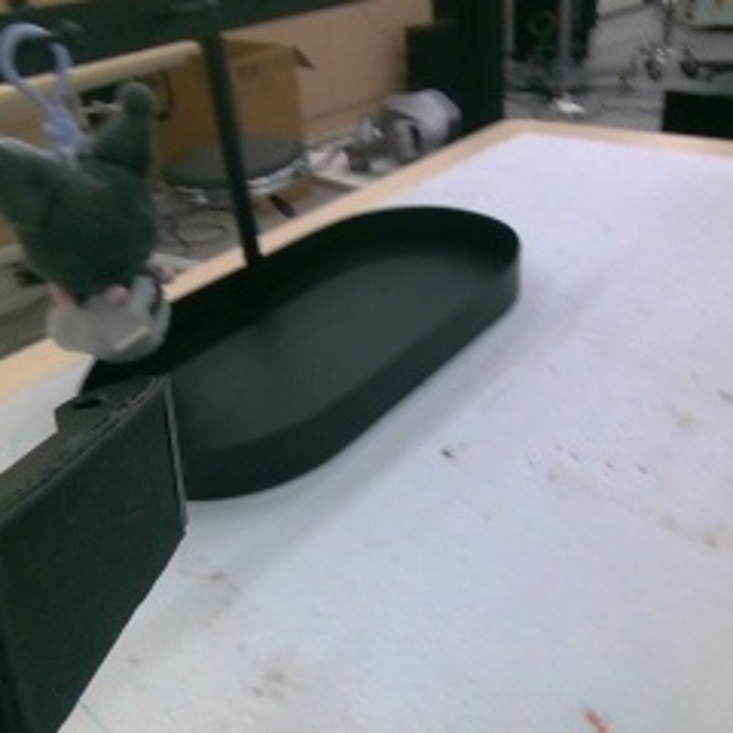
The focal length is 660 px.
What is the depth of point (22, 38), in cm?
26.2
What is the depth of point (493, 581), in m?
0.249
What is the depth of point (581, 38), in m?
4.007
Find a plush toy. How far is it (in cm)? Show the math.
Pixel: (71, 193)
Edges: (65, 152), (139, 355)
Size in pixels = √((139 - 65)² + (355 - 152)²) = 216 px
Physical size ≈ 10.1 cm
Depth = focal length · physical size / size in pixels = 660 · 10.1 / 216 = 30.9 cm
